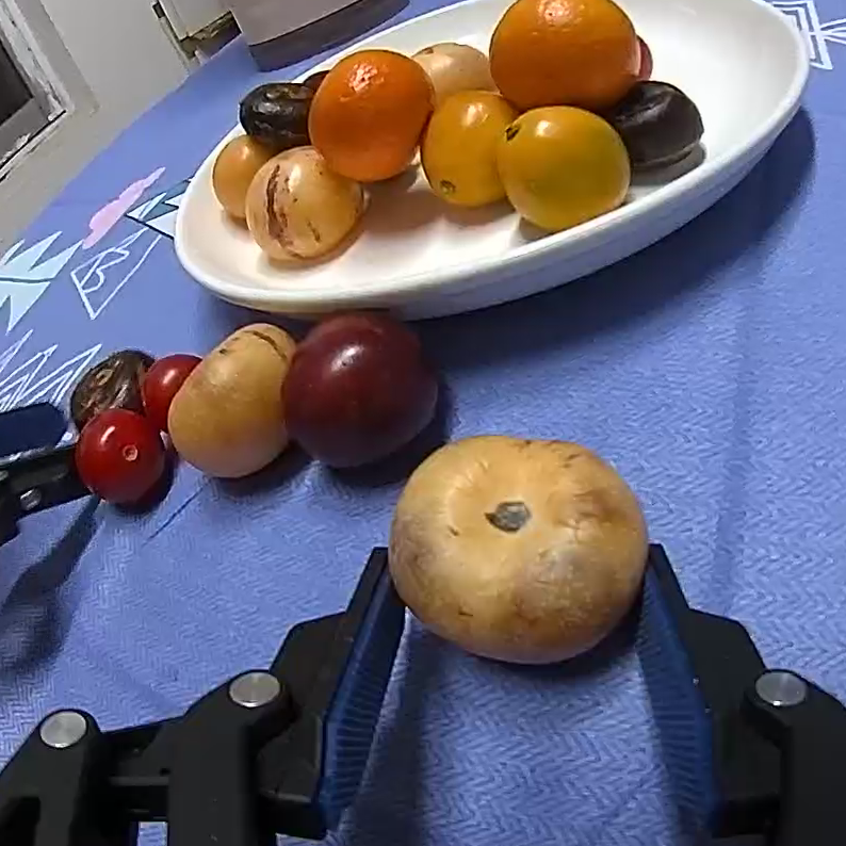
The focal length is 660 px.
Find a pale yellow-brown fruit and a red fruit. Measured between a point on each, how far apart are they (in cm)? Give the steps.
Pale yellow-brown fruit: at (515, 541), depth: about 10.5 cm
Red fruit: at (118, 450), depth: about 17.2 cm
Difference in the image plane: about 12.0 cm
Depth difference = 17.2 - 10.5 = 6.7 cm
Distance = sqrt(difference in the image plane^2 + depth difference^2) = sqrt(12.0^2 + 6.7^2) = 13.7 cm
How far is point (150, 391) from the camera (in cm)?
18.5
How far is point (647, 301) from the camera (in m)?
0.179
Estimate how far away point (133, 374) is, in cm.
20.2
